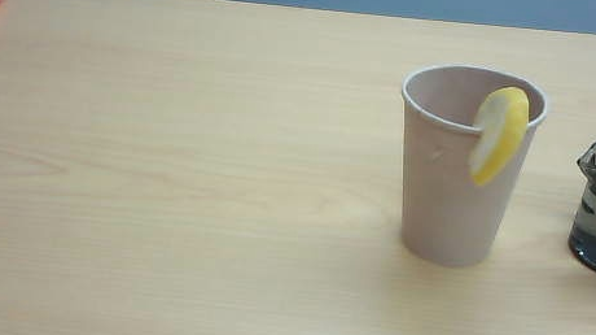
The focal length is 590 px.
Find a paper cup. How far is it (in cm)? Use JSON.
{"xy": [459, 168], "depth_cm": 27.8}
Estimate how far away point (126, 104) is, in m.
0.462
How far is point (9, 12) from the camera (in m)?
0.618
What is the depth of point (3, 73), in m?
0.493
